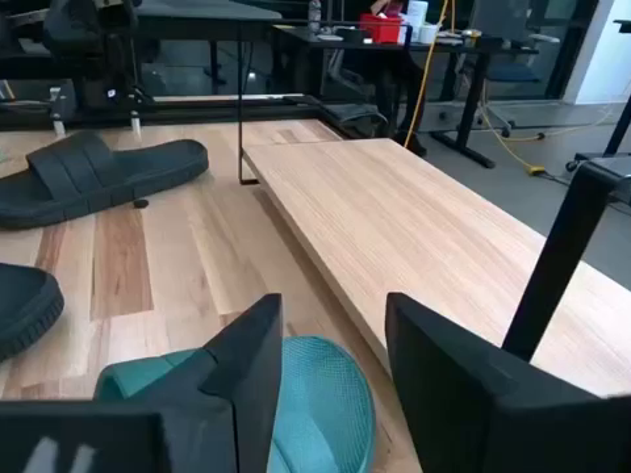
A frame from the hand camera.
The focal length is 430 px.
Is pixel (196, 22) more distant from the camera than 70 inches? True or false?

false

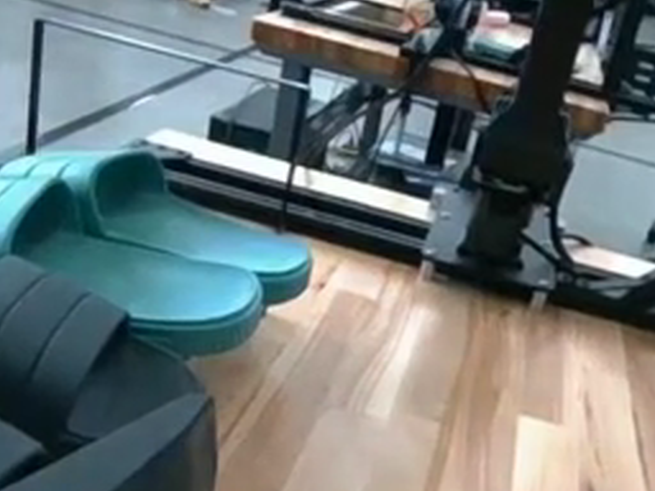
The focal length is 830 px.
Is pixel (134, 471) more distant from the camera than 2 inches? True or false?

true

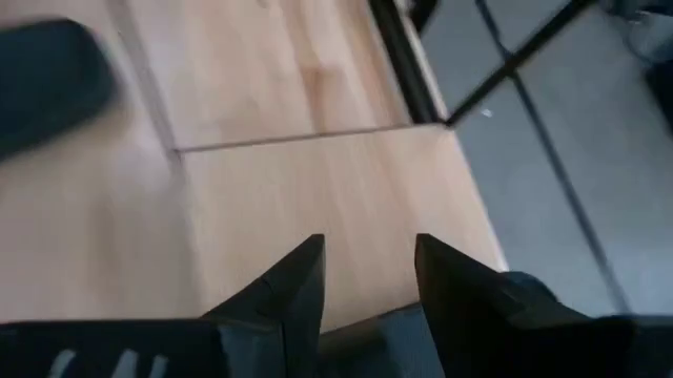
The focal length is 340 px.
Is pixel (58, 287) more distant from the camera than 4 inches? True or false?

true

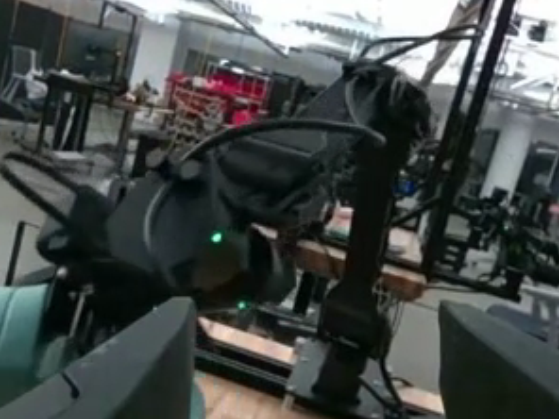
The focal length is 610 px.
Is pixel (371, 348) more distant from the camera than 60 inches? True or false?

false

